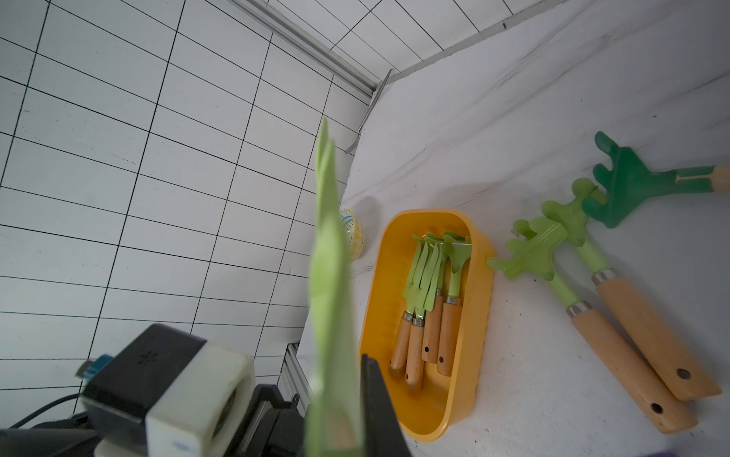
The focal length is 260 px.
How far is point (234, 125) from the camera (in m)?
0.58
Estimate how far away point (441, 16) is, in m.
0.44
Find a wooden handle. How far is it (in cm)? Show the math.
Location: (645, 383)
Edges: (621, 383), (644, 362)
Apparent span = √((644 − 621)² + (383 − 362)²) = 31 px
Physical span ≈ 2.3 cm
Distance = focal length × physical span / apparent span = 260 × 2.3 / 31 = 19.3 cm
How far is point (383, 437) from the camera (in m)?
0.06
